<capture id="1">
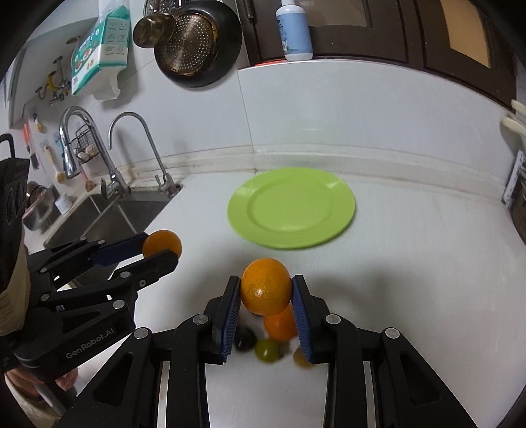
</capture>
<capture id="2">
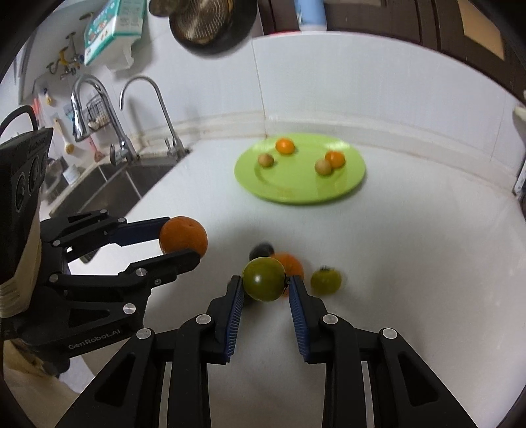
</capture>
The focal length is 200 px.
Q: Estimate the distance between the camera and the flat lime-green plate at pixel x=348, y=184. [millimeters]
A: Approx. 264 mm
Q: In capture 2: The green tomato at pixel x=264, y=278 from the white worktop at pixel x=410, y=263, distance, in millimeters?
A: Approx. 179 mm
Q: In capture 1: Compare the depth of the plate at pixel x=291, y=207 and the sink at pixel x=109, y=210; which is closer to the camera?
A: The plate
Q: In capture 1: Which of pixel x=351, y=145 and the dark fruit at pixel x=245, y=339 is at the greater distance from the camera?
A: Pixel x=351, y=145
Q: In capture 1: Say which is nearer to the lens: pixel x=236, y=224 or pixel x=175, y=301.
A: Pixel x=175, y=301
